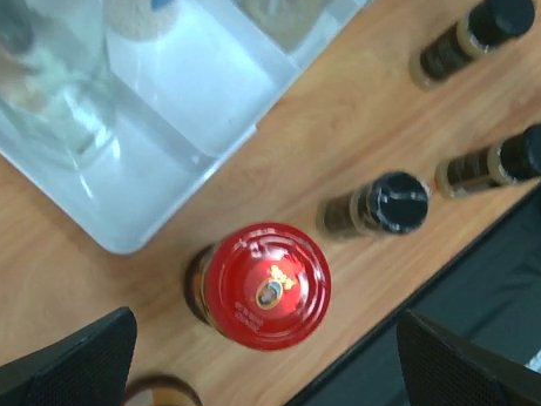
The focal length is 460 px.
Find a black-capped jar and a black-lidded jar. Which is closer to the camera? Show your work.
Black-capped jar: pixel (386, 207), depth ≈ 28.4 cm
Black-lidded jar: pixel (501, 19), depth ≈ 32.0 cm
Depths: 28.4 < 32.0
Answer: black-capped jar
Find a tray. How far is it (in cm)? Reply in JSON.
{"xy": [215, 68], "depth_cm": 36.4}
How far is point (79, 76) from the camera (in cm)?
21.7
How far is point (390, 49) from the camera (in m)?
0.414
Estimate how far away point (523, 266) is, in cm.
43.4
